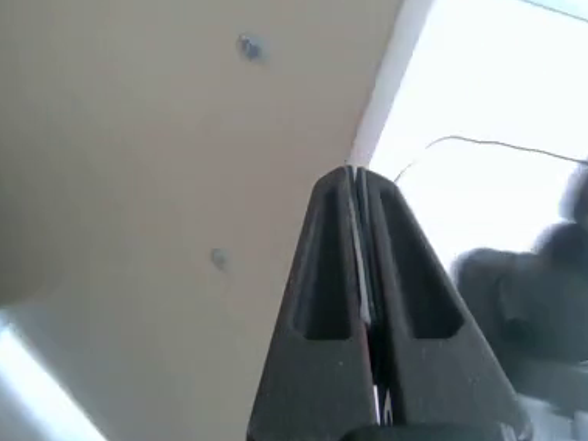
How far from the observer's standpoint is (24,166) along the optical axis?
1.533ft

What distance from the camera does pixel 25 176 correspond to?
18.71 inches

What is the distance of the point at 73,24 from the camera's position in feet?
1.159

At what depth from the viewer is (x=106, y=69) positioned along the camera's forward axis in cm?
37.1

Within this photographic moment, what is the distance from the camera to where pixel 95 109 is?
1.313ft

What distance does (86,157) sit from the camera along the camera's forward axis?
439 millimetres

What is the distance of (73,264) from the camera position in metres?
0.549

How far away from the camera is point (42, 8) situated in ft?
1.144

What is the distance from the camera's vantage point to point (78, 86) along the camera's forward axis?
388 millimetres
